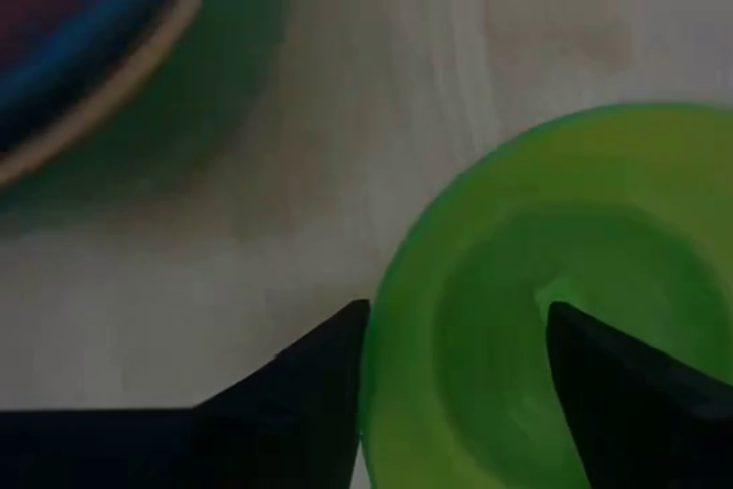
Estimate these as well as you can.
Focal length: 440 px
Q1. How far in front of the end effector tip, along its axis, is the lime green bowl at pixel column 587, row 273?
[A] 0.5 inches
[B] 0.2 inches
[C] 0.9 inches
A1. [C]

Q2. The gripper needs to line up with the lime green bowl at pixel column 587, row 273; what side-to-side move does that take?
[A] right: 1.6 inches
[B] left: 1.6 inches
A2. [A]

